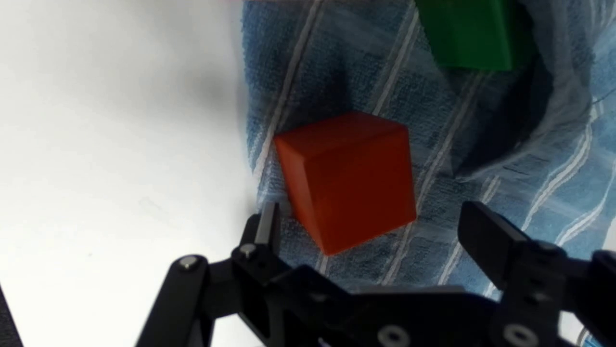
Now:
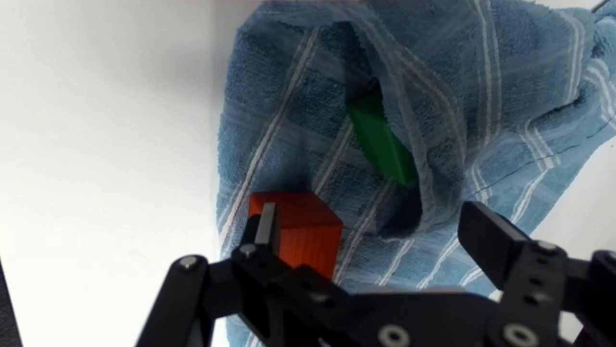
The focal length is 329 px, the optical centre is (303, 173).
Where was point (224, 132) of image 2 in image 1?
[249, 15]
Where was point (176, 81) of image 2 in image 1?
out of view
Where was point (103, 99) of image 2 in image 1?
out of view
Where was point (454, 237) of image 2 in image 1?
[550, 178]
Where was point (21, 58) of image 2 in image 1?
out of view
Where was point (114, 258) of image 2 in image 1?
[122, 210]
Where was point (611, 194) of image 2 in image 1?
out of view
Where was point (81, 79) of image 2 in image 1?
out of view
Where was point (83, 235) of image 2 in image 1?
[77, 178]
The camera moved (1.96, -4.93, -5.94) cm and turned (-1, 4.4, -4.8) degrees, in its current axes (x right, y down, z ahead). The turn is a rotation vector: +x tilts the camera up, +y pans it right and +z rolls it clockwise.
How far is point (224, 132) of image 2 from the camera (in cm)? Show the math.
In image 1: (249, 15)
Lens distortion: small
Corrected for the turn = (249, 15) rotated by (1, -4.4, 4.8) degrees = (236, 0)
Disparity in y = 0 − 132 = -132 px
Pixels from centre = 0 − 173 = -173 px
Depth = (focal length × move down − pixels from centre × move ahead) ÷ disparity = (329 × (-4.93) − (-173) × (-5.94)) ÷ (-132) = (-1621.97 − 1027.62) ÷ (-132) = -2649.59 ÷ (-132) = 20.1 cm
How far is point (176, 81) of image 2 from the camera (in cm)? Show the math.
In image 1: out of view, so can't triangulate
Depth by eye ≈ 19.1 cm
